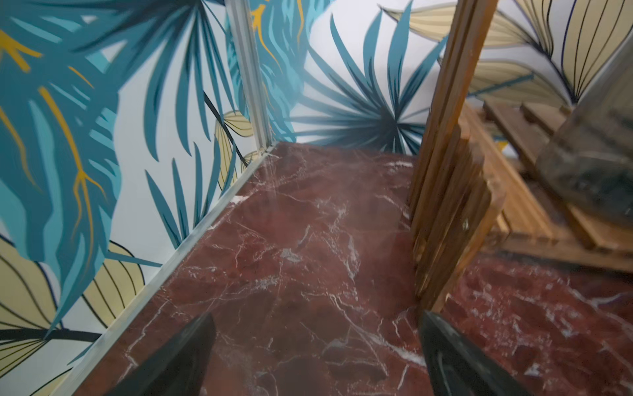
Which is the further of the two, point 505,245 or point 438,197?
point 438,197

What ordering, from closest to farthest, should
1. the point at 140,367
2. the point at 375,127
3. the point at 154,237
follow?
1. the point at 140,367
2. the point at 154,237
3. the point at 375,127

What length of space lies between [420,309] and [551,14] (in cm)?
44.9

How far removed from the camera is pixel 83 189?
0.241 meters

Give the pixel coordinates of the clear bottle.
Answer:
[589, 154]

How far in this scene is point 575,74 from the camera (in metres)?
0.360

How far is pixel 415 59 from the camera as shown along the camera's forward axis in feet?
1.325

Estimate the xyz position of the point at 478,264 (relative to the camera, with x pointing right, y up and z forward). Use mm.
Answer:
(206, -80, 281)

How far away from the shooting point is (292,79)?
0.483 meters

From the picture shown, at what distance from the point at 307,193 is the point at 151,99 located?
256 millimetres

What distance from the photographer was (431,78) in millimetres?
413

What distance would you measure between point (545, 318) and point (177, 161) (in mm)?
507

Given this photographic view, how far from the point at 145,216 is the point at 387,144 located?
472mm

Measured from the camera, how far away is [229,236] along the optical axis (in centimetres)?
32.8

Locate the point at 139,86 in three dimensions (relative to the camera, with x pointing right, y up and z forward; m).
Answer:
(-0.225, 0.131, 0.280)

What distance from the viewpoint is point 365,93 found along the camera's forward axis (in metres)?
0.460

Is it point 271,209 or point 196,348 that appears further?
point 271,209

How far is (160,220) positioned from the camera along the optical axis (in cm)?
33.8
